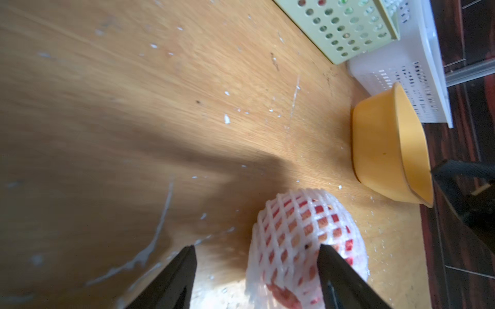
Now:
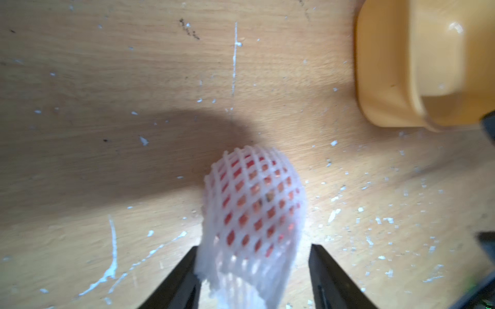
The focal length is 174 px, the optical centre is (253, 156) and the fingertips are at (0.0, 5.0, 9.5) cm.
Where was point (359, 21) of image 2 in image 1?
[354, 112]
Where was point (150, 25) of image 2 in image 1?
[254, 44]
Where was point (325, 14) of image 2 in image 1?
[339, 99]
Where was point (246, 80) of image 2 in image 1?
[299, 113]
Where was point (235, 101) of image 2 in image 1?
[291, 124]
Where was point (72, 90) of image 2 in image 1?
[189, 49]
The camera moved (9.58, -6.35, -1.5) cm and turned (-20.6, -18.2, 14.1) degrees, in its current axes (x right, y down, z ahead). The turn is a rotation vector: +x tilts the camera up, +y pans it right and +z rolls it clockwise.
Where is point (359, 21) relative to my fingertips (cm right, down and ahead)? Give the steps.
In image 1: (354, 112)
Lens distortion: small
With the camera's turn undone = (354, 112) rotated by (20.6, 18.2, -14.1) degrees = (459, -48)
Shift in x = 459 - 359 = 100 px
Pixels from centre = 459 - 253 = 206 px
Depth = (focal length × move right - pixels from centre × move ahead) / shift = (174 × 9.58 - 206 × (-1.5)) / 100 = (1666.92 - (-309)) / 100 = 1975.92 / 100 = 19.8 cm
Right of the camera ≈ 12.0 cm
Down from the camera ≈ -14.4 cm
Offset = (right, down, depth) - fingertips = (12.0, -14.4, 19.8) - (0.0, 5.0, 9.5) = (12.0, -19.4, 10.3) cm
Between the fingers? no
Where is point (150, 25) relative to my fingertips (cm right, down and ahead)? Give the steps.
In image 1: (254, 44)
Lens distortion: small
With the camera's turn undone = (254, 44) rotated by (20.6, 18.2, -14.1) degrees = (273, -88)
Shift in x = 273 - 150 = 123 px
Pixels from centre = 273 - 253 = 20 px
Depth = (focal length × move right - pixels from centre × move ahead) / shift = (174 × 9.58 - 20 × (-1.5)) / 123 = (1666.92 - (-30)) / 123 = 1696.92 / 123 = 13.8 cm
Right of the camera ≈ -8.2 cm
Down from the camera ≈ -9.7 cm
Offset = (right, down, depth) - fingertips = (-8.2, -9.7, 13.8) - (0.0, 5.0, 9.5) = (-8.2, -14.7, 4.3) cm
Between the fingers? no
